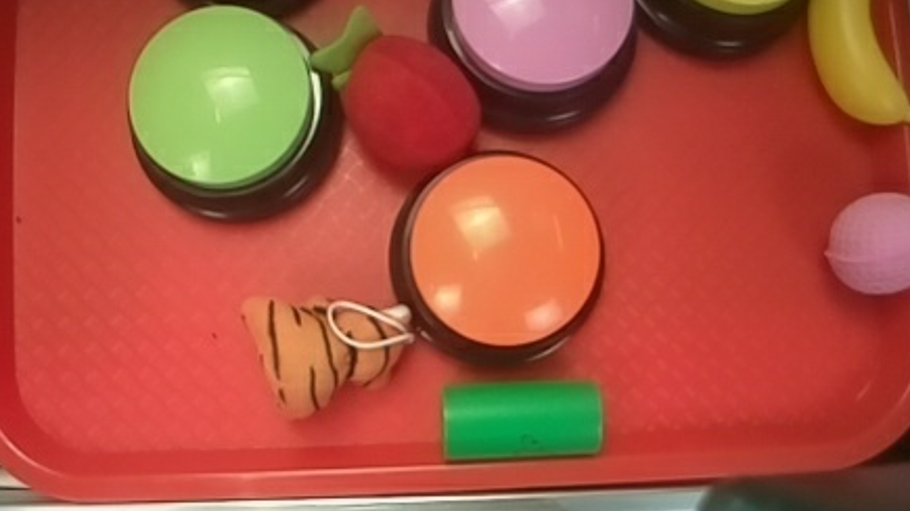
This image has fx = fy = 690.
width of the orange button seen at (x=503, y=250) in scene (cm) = 8
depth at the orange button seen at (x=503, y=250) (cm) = 26
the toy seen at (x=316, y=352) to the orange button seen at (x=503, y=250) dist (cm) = 8
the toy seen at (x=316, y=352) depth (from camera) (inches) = 10
